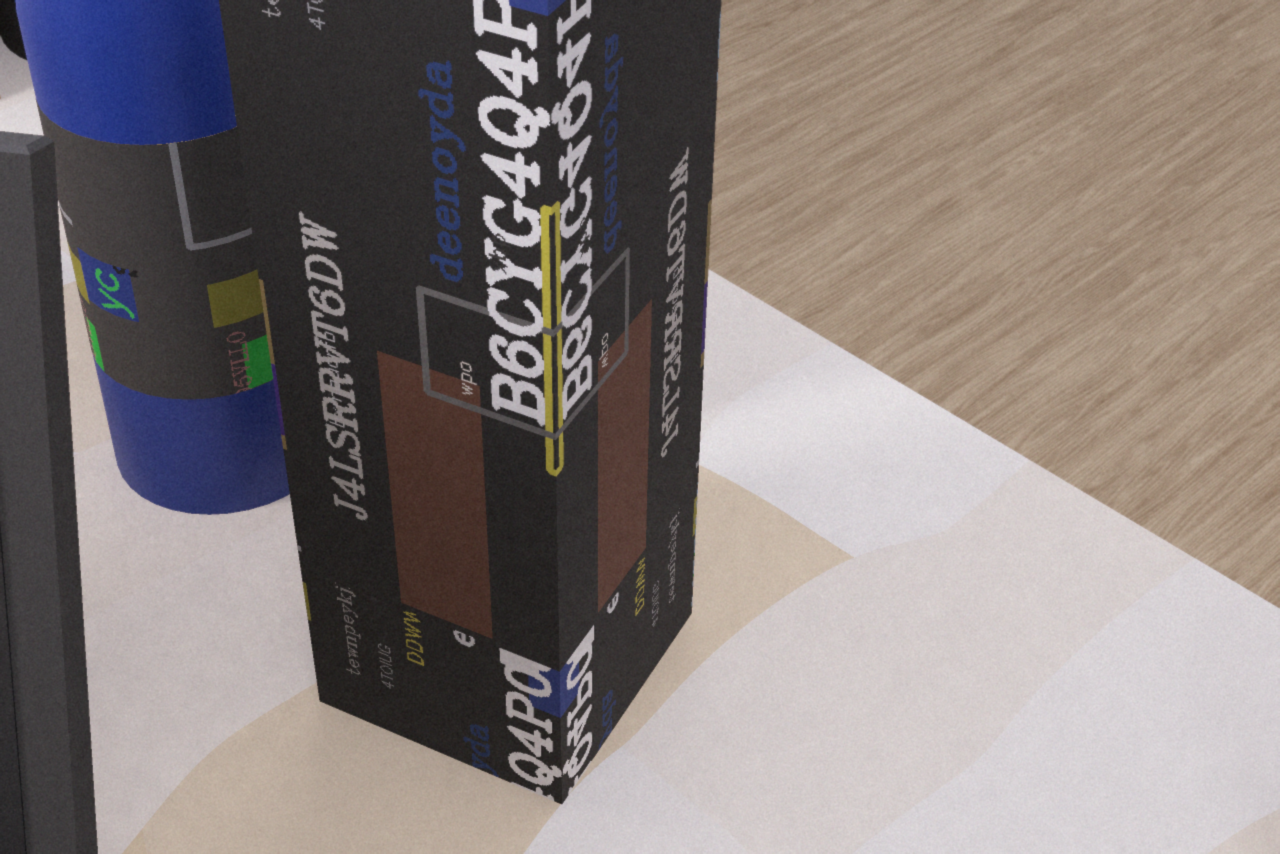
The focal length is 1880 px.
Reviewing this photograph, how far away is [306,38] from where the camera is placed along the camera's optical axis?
32.6 centimetres

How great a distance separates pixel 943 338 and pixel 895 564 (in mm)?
1449

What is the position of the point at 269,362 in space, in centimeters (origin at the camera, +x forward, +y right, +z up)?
(47.7, -9.4, 1.6)

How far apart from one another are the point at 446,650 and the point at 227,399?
4.12 inches

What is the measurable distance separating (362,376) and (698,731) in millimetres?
131

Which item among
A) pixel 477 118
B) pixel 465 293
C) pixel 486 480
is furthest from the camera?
pixel 486 480

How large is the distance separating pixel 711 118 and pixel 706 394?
17.2cm

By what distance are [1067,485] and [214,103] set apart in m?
0.248

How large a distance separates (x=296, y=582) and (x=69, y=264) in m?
0.164

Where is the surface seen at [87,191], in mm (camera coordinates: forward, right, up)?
(439, -129, 55)

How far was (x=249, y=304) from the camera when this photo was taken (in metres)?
0.462

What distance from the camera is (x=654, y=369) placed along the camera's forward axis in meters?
0.394

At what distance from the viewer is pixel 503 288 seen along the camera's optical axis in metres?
0.339

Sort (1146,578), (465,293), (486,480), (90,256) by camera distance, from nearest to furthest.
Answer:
(465,293), (486,480), (90,256), (1146,578)

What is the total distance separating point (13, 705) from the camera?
307mm

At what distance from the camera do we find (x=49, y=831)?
1.038ft

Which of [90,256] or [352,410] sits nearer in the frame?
[352,410]

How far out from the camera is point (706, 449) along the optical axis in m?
0.524

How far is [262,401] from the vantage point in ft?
1.583

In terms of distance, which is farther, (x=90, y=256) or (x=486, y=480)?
(x=90, y=256)

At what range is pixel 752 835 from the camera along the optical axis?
0.424m

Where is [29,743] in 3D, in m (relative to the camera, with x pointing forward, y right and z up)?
(0.310, -0.101, -0.052)
